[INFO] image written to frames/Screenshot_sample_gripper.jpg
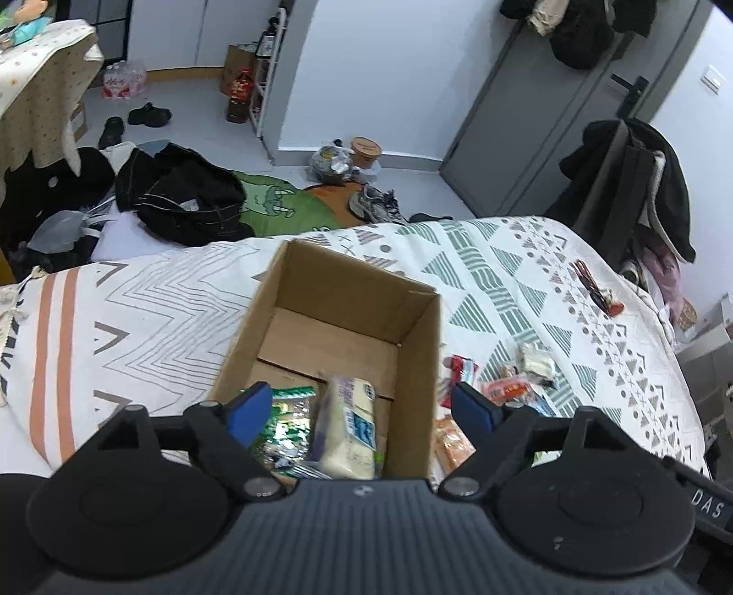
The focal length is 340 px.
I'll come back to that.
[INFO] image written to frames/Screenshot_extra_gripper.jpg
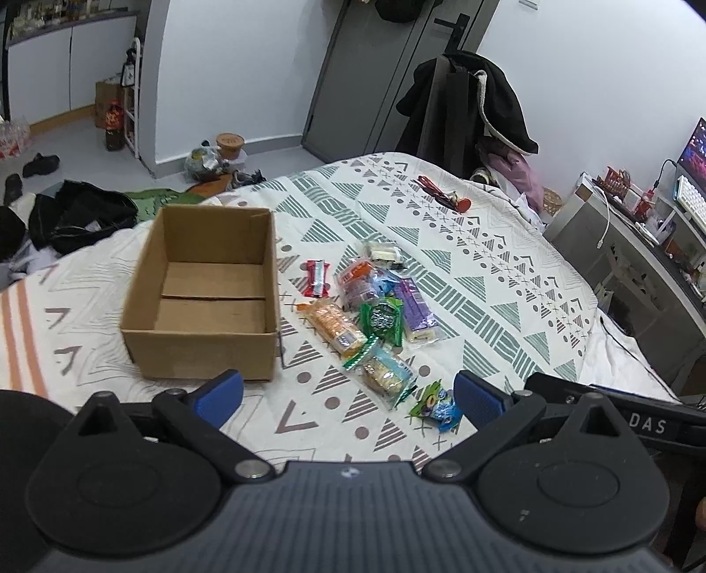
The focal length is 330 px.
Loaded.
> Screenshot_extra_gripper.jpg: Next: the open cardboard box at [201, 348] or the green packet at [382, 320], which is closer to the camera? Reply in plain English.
Between the open cardboard box at [201, 348] and the green packet at [382, 320], the one closer to the camera is the open cardboard box.
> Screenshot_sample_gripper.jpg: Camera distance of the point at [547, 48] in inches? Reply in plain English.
The camera is separated from the point at [547, 48] by 37.6 inches.
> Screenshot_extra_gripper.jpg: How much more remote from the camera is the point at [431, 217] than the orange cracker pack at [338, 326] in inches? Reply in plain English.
Compared with the orange cracker pack at [338, 326], the point at [431, 217] is farther from the lens by 11.3 inches.
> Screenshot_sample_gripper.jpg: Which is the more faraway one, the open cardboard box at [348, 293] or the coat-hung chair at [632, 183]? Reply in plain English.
Ranking the open cardboard box at [348, 293] and the coat-hung chair at [632, 183] by depth, the farther comes out as the coat-hung chair.
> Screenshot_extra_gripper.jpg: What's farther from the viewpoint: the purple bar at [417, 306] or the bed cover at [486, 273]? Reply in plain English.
As for the purple bar at [417, 306] and the bed cover at [486, 273], the farther away is the bed cover.
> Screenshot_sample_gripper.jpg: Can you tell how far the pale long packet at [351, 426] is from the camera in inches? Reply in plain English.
In camera coordinates, the pale long packet at [351, 426] has a depth of 9.2 inches.
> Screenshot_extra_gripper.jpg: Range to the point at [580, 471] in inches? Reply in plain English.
The point at [580, 471] sits 1.9 inches from the camera.
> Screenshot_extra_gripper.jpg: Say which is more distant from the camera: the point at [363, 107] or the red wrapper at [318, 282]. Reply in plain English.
For the point at [363, 107] versus the red wrapper at [318, 282], the deeper object is the point at [363, 107].
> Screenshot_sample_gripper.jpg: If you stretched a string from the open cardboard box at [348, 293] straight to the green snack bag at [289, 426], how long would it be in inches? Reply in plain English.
A straight line from the open cardboard box at [348, 293] to the green snack bag at [289, 426] would be 5.3 inches long.
